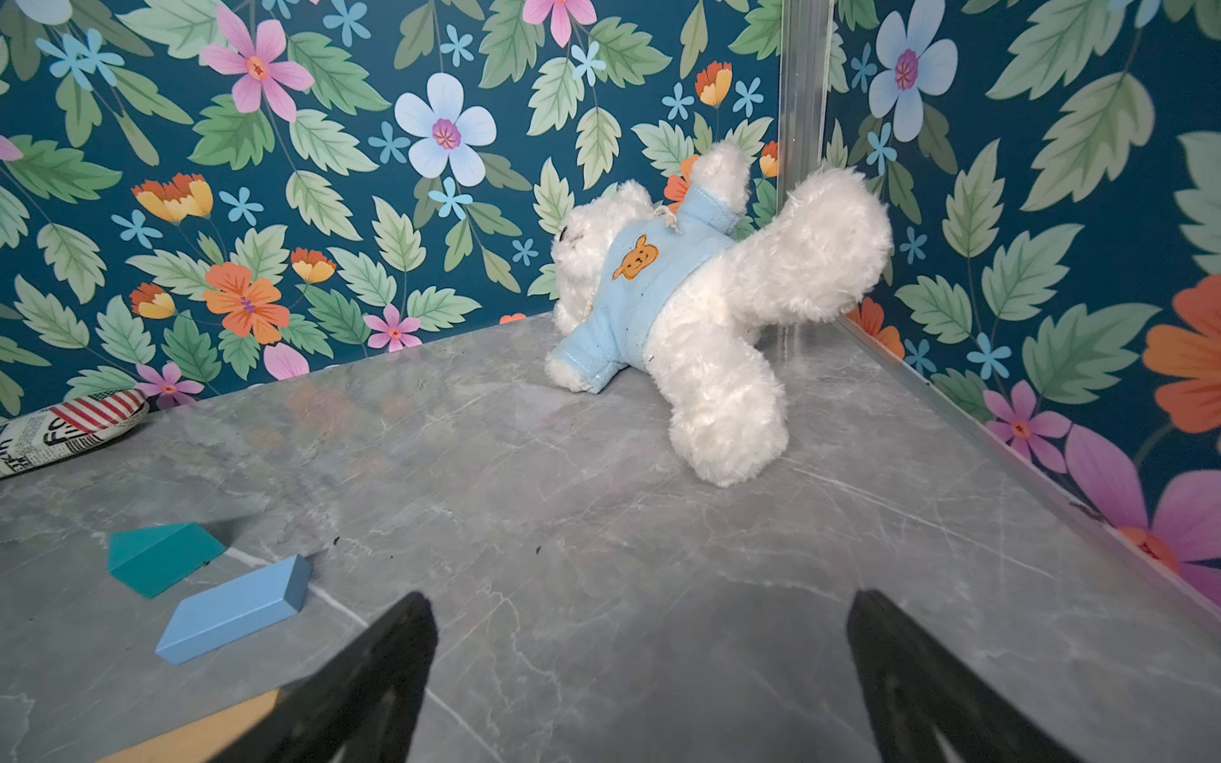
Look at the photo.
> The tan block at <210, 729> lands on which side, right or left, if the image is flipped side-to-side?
right
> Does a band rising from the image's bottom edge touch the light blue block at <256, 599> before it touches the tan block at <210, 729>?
no
